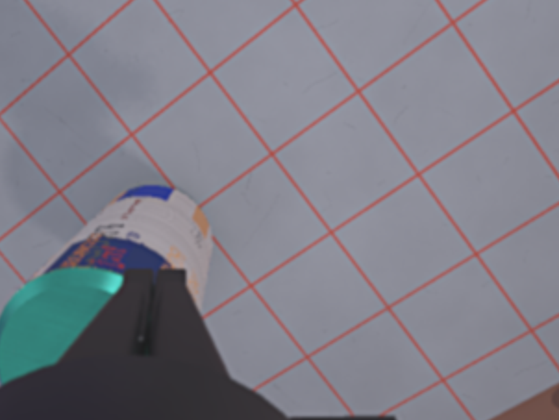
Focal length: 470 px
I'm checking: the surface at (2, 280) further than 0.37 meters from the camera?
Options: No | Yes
No
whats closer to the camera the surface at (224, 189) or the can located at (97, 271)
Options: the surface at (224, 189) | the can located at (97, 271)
the can located at (97, 271)
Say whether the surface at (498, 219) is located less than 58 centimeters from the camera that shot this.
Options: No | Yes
Yes
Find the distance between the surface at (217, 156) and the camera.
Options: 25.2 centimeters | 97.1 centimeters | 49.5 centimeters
25.2 centimeters
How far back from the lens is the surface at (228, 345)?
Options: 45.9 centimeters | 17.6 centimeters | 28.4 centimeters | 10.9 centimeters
28.4 centimeters
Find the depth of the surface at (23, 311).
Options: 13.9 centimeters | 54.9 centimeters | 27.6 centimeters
13.9 centimeters
